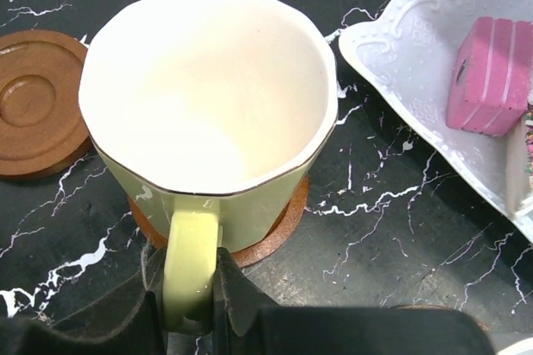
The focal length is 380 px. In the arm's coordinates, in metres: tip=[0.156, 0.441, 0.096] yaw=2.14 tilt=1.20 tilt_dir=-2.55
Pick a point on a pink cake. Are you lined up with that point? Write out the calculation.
Pink cake: pixel (491, 73)
Where the gripper would land, going straight down: (190, 255)
Error right in the picture ≈ 0.171 m
Error up in the picture ≈ 0.113 m
Picture right, in the arm's axes = (cos(yaw), sin(yaw)) = (cos(2.14), sin(2.14)) = (-0.539, 0.842)
Picture up, in the arm's axes = (-sin(yaw), cos(yaw)) = (-0.842, -0.539)
Move = error right · picture right + error up · picture up = 0.171 · (-0.539, 0.842) + 0.113 · (-0.842, -0.539) = (-0.187, 0.083) m
Goal = tip + move = (0.156, 0.441) + (-0.187, 0.083) = (-0.031, 0.524) m
Distance to move = √((-0.187)² + 0.083²) = 0.205 m
Lined up (within 0.02 m)? 0.205 ≥ 0.02, so no
